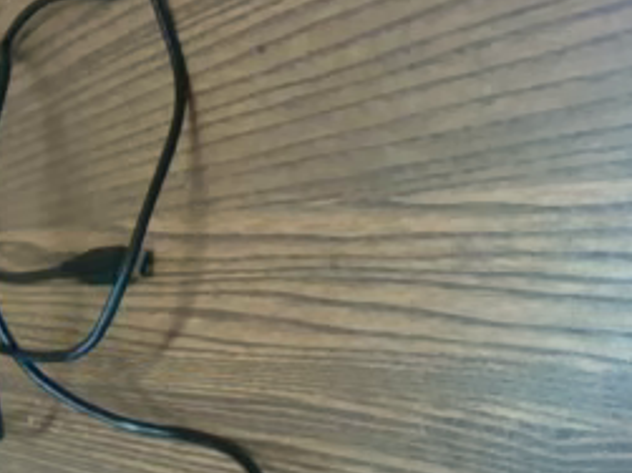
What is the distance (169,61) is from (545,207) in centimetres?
17.5

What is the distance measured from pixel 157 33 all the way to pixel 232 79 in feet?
0.168

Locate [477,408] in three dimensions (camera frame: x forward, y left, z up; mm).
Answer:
(259, -50, -55)

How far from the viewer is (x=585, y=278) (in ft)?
0.803

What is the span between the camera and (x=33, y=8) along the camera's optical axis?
405 millimetres

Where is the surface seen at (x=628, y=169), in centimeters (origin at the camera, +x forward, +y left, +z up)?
(24.2, -8.7, 1.8)

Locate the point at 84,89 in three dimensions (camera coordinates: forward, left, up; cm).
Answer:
(38.2, 10.9, 6.8)

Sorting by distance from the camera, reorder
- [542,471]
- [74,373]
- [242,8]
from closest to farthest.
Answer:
[542,471]
[242,8]
[74,373]

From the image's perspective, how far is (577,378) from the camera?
0.243 m

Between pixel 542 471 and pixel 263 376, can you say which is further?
pixel 263 376

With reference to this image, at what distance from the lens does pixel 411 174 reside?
280 millimetres

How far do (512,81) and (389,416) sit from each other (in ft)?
0.375

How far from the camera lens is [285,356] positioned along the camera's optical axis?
0.302m

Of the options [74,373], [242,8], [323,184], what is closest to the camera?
[323,184]

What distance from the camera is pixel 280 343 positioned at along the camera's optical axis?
30.4 cm

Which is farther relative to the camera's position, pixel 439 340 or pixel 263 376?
pixel 263 376

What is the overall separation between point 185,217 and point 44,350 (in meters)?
0.107

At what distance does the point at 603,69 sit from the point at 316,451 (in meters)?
0.155

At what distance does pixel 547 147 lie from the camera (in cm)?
25.5

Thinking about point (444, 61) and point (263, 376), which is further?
point (263, 376)

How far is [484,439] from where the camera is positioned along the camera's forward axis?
0.840 ft

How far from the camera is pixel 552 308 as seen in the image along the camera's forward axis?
24.9 cm

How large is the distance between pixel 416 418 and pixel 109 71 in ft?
0.694
